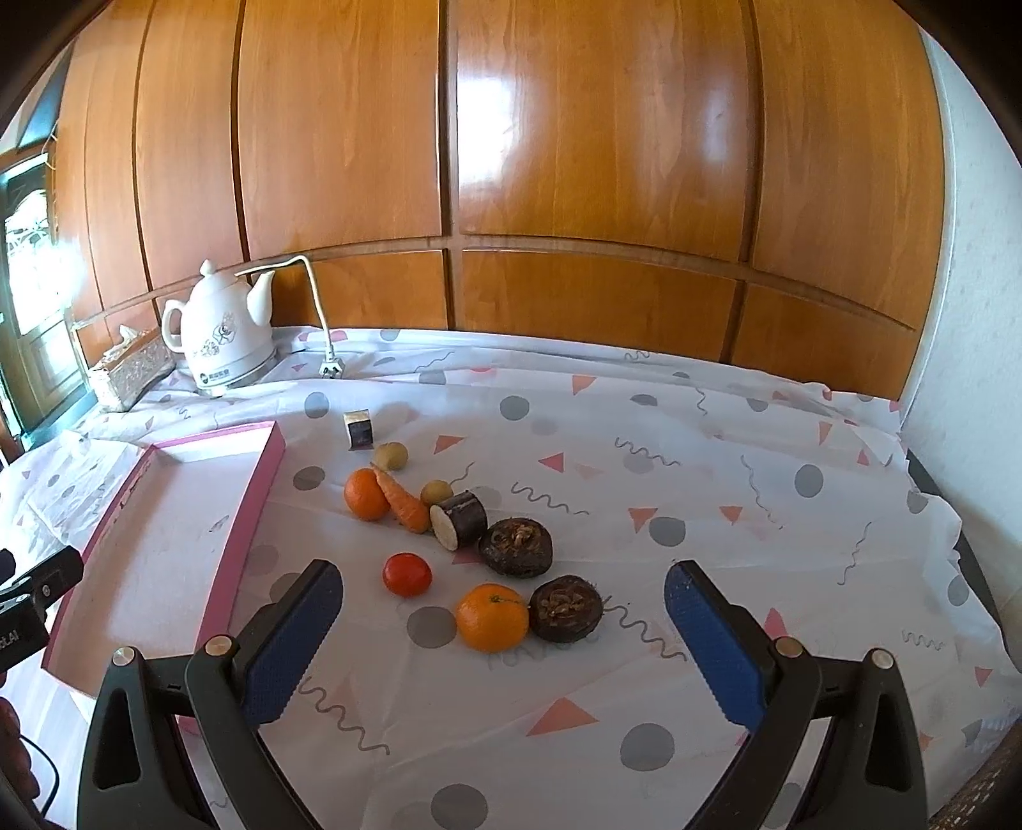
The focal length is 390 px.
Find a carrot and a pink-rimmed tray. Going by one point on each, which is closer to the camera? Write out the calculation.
Carrot: pixel (413, 514), depth ≈ 27.1 cm
Pink-rimmed tray: pixel (183, 482), depth ≈ 30.7 cm
Depths: 27.1 < 30.7
Answer: carrot
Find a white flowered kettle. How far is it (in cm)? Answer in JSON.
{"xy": [225, 338], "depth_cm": 43.5}
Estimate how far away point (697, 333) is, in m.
0.466
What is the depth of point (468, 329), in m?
0.533
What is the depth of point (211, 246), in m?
0.507
